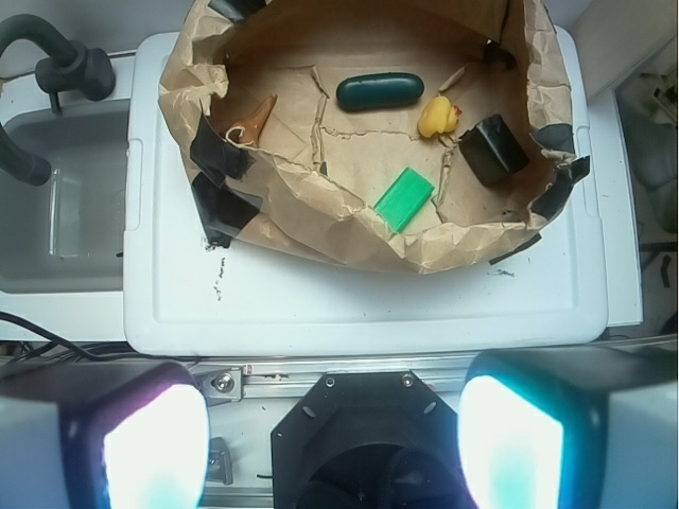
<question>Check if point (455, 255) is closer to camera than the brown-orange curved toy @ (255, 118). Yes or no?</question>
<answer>yes</answer>
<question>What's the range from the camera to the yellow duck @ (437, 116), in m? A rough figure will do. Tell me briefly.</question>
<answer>The depth of the yellow duck @ (437, 116) is 0.28 m.</answer>
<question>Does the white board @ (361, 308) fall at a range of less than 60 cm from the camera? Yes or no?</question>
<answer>yes</answer>
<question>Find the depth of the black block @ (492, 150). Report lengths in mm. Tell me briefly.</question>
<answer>From the viewpoint of this photo, the black block @ (492, 150) is 264 mm away.</answer>
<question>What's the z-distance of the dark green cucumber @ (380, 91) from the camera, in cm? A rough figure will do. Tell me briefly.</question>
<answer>The camera sees the dark green cucumber @ (380, 91) at a depth of 29 cm.</answer>
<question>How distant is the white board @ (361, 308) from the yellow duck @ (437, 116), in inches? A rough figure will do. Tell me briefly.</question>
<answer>The distance from the yellow duck @ (437, 116) to the white board @ (361, 308) is 7 in.</answer>
